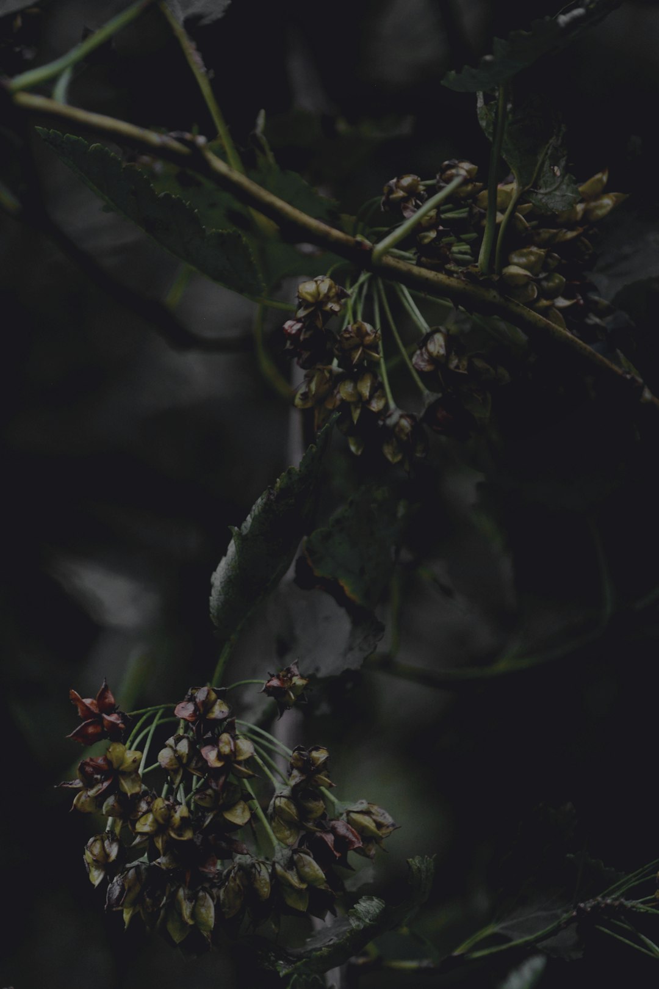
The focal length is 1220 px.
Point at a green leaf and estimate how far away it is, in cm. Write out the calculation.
Pixel: (160, 215)
Opposite edges: (39, 127), (261, 288)
Size in pixels = √((261 − 39)² + (288 − 127)²) = 274 px
Actual size ≈ 4.1 cm
Depth = focal length × actual size ÷ size in pixels = 1220 × 4.1 ÷ 274 = 18.3 cm
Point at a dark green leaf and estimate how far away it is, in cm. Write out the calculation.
Pixel: (266, 542)
Opposite edges: (218, 631), (331, 423)
Size in pixels = √((331 − 218)² + (631 − 423)²) = 237 px
Actual size ≈ 3.7 cm
Depth = focal length × actual size ÷ size in pixels = 1220 × 3.7 ÷ 237 = 19.0 cm
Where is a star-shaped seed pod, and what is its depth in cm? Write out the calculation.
Pixel: (106, 776)
Opposite edges: (73, 801), (141, 754)
Size in pixels = √((141 − 73)² + (801 − 754)²) = 83 px
Actual size ≈ 1.2 cm
Depth = focal length × actual size ÷ size in pixels = 1220 × 1.2 ÷ 83 = 17.6 cm
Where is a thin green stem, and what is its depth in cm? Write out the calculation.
Pixel: (492, 183)
Opposite edges: (484, 274), (504, 82)
Size in pixels = √((504 − 484)² + (274 − 82)²) = 193 px
Actual size ≈ 2.8 cm
Depth = focal length × actual size ÷ size in pixels = 1220 × 2.8 ÷ 193 = 17.7 cm
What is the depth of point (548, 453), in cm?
22.6
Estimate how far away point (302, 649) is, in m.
0.217
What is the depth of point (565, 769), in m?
0.249
